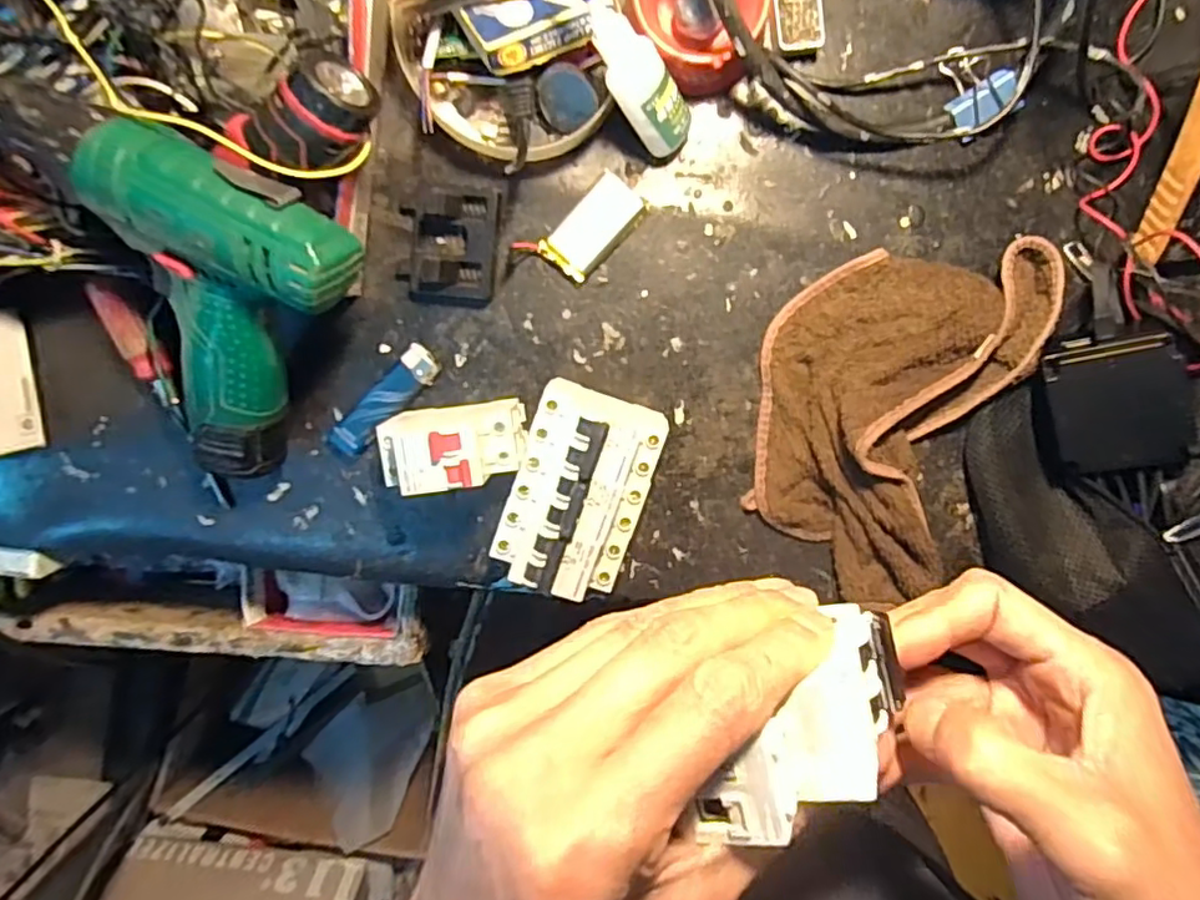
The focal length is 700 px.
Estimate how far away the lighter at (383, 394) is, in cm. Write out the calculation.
Endpoints: (431, 354), (337, 452)
True size ≈ 8.5 cm
Apparent size = sqrt((431 - 337)^2 + (452 - 354)^2) = 136 px
Distance = focal length * true size / apparent size = 700 * 8.5 / 136 = 43.8 cm
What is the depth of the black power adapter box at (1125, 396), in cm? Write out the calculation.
Endpoints: (1035, 407), (1195, 407)
True size ≈ 9.7 cm
Apparent size = 1195 - 1035 = 160 px
Distance = focal length * true size / apparent size = 700 * 9.7 / 160 = 42.4 cm
